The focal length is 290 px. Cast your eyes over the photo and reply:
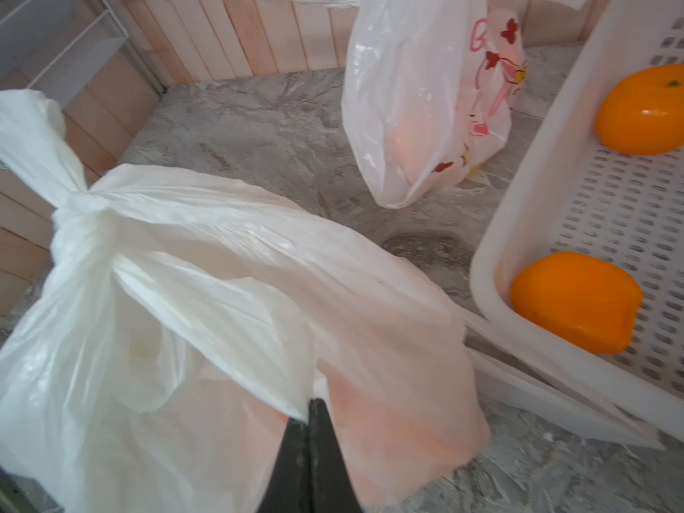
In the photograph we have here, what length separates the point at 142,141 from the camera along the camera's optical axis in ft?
1.990

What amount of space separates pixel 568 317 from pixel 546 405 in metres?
0.062

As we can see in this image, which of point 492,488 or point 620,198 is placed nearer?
point 492,488

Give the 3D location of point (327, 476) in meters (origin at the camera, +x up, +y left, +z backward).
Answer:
(-0.045, 0.004, -0.063)

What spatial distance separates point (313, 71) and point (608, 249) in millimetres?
521

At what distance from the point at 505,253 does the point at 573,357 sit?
0.070 metres

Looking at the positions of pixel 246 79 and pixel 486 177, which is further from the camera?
pixel 246 79

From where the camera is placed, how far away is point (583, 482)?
227 millimetres

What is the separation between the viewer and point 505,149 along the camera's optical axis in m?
0.370

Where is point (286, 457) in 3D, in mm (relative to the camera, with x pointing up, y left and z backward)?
(-45, 14, -68)

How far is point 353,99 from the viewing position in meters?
0.273

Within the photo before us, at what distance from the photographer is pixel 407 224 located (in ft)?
1.152

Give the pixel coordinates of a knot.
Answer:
(82, 204)

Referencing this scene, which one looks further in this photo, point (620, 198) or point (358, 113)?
point (620, 198)

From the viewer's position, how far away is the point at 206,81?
649 millimetres

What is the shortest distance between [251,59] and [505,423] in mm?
688

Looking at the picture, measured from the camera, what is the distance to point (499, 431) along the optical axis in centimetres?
24.8

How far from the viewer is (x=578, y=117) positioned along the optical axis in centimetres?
27.8
